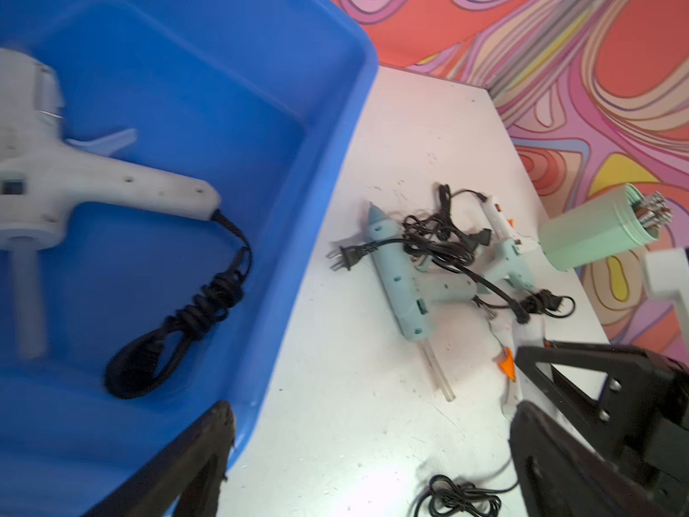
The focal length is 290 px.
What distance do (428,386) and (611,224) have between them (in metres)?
0.428

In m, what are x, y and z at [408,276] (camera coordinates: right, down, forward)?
(0.077, 0.020, 0.338)

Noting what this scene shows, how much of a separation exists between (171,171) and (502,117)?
783mm

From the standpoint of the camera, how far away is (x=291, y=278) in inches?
7.24

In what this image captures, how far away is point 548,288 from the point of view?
1.717 feet

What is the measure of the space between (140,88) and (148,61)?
37 mm

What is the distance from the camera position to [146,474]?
0.228ft

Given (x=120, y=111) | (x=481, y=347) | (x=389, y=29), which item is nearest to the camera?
(x=120, y=111)

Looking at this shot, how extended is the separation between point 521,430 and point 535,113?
2.645ft

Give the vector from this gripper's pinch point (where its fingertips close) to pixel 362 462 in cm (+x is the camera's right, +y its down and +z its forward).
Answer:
(0.9, 13.6, 18.8)

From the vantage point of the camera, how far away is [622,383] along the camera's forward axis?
0.177 meters

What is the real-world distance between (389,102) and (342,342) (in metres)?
0.396

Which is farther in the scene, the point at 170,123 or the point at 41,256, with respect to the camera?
the point at 170,123

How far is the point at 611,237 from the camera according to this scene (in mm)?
463

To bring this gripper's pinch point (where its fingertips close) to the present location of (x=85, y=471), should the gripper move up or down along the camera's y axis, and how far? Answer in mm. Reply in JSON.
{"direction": "down", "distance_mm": 28}

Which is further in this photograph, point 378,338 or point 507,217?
point 507,217

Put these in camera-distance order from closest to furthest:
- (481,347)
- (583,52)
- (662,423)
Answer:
(662,423) → (481,347) → (583,52)

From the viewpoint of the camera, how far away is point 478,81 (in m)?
0.691

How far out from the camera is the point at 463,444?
13.20 inches

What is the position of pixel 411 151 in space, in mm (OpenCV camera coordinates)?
(116, -170, 479)

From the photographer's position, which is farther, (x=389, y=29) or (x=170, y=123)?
(x=389, y=29)

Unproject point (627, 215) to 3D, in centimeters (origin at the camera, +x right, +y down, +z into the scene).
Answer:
(47.0, -6.7, 43.5)

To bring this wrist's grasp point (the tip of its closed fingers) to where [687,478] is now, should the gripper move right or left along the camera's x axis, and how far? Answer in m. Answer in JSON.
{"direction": "right", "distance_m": 0.183}

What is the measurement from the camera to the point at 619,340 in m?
0.584

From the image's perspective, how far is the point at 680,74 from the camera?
0.448 m

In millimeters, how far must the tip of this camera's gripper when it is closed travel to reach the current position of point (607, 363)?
196

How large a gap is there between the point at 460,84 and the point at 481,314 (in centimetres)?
54.3
